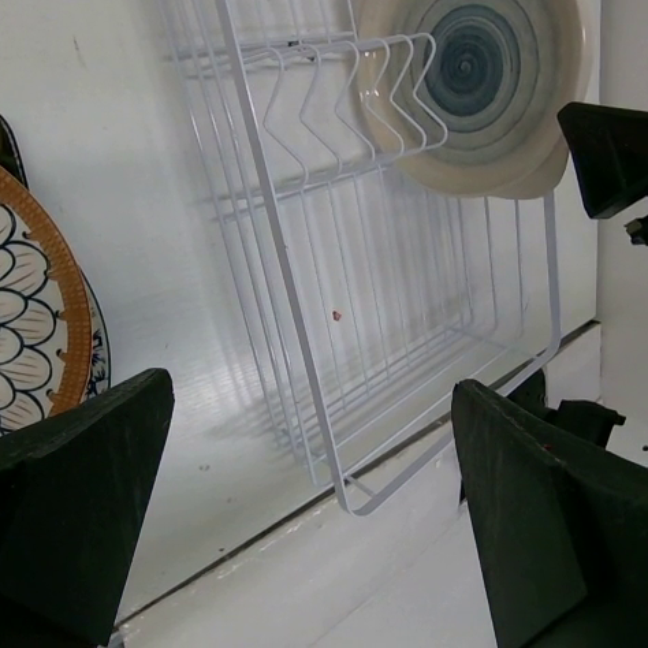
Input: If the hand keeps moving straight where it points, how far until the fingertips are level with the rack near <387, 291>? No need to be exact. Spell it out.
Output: Twenty-eight centimetres
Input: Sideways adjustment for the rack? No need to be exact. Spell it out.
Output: Right by six centimetres
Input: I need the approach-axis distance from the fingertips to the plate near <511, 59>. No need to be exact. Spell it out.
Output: Twenty-eight centimetres
